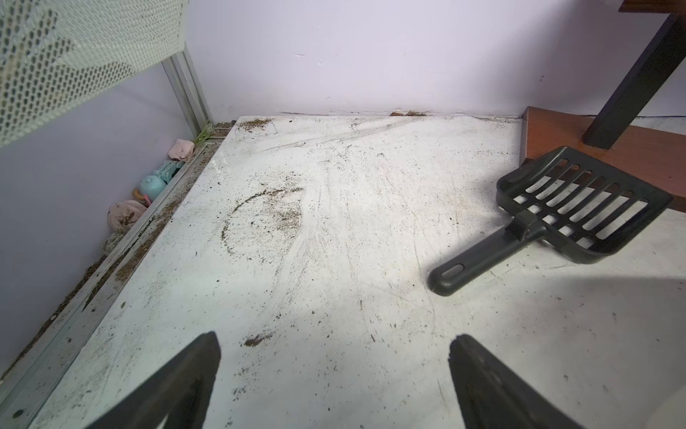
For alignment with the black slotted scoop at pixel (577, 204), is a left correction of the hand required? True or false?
false
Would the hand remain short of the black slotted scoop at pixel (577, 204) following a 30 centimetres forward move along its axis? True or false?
false
